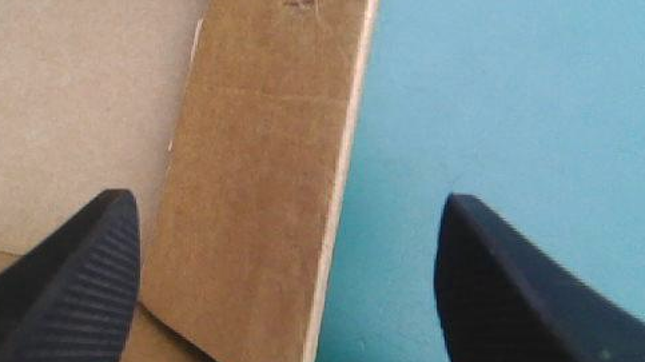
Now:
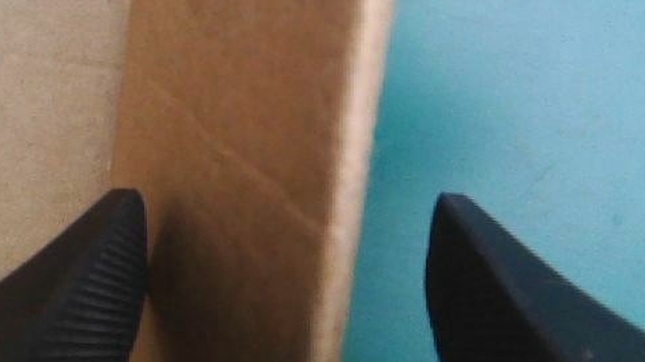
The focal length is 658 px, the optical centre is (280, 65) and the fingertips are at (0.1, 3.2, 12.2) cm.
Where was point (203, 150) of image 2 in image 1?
[268, 103]
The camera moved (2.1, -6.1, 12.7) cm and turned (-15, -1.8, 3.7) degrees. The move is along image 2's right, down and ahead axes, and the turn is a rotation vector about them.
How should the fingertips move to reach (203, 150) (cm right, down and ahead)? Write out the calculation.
In image 1: (268, 103)
Lens distortion: small
Without the rotation = (268, 103) rotated by (15, 1.8, -3.7) degrees = (286, -71)
Shift in y = -71 - 150 = -221 px
Pixels from centre = -71 - 65 = -136 px
Depth = (focal length × move down - pixels from centre × move ahead) / shift = (658 × (-6.1) - (-136) × 12.7) / (-221) = (-4013.8 - (-1727.2)) / (-221) = -2286.6 / (-221) = 10.3 cm
Right of the camera = (x - centre x) × depth / focal length = (203 - 280) × 10.3 / 658 = -1.2 cm
Down from the camera = (y - centre y) × depth / focal length = (150 - 65) × 10.3 / 658 = 1.3 cm
Offset = (right, down, depth) - fingertips = (-1.2, 1.3, 10.3) - (0.1, 3.2, 12.2) = (-1.3, -1.9, -1.9) cm
Would closing now pinch that exact spot? no
